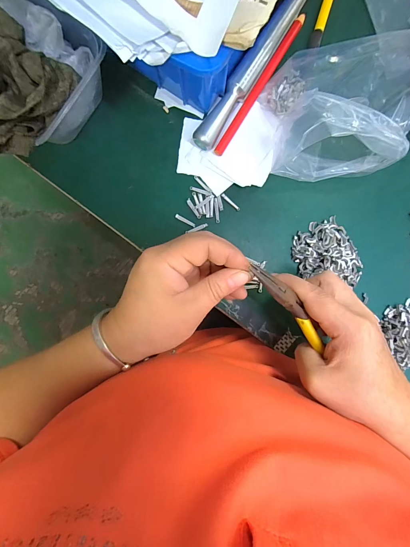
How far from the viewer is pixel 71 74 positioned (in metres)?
0.218

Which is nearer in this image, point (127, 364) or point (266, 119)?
point (127, 364)

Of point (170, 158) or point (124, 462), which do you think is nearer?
point (124, 462)

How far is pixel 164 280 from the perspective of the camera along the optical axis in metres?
0.183

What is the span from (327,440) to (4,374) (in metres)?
0.234

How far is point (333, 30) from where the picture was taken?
278mm

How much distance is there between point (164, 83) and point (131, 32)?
0.317 feet

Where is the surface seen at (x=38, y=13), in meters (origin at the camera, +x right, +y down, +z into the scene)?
(-0.132, -0.206, 0.219)

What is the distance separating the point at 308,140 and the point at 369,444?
229mm

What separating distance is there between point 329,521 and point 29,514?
0.468ft

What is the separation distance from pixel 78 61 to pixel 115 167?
8.8 cm

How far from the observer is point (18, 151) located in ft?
0.731

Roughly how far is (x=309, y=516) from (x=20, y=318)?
1.184 m

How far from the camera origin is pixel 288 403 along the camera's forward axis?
19.2cm

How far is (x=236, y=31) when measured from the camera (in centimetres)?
18.2

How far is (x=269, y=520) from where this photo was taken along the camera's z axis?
13.8 cm

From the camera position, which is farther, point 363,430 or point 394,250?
point 394,250

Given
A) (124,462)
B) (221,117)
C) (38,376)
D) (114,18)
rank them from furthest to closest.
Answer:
(221,117) → (38,376) → (114,18) → (124,462)

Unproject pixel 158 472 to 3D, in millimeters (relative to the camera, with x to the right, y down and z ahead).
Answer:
(-22, 97, 134)

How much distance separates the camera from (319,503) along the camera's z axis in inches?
5.83

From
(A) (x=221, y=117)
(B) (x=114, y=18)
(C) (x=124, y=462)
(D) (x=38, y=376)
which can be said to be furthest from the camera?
(A) (x=221, y=117)

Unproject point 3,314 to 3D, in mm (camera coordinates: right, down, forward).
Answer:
(-762, 155, 1044)

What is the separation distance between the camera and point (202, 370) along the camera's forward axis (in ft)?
0.635
